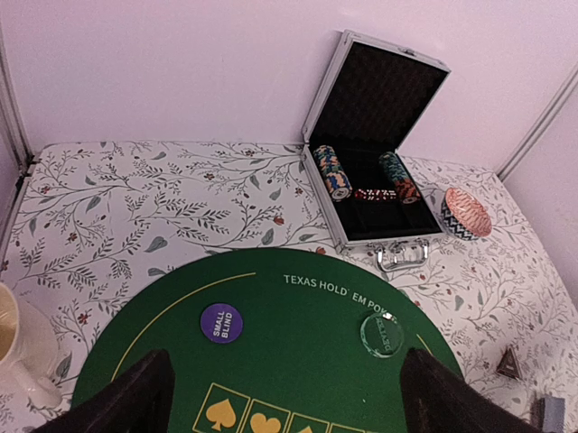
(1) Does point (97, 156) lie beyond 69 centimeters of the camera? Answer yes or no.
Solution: No
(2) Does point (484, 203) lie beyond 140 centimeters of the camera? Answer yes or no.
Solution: No
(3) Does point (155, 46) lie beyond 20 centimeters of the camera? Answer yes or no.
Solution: Yes
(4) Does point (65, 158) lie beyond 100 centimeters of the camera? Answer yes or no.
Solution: No
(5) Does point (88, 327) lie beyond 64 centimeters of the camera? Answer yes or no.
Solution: No
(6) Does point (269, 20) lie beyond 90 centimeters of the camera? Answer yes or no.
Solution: No
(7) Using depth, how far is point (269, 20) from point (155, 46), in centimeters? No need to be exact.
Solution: 16 centimeters
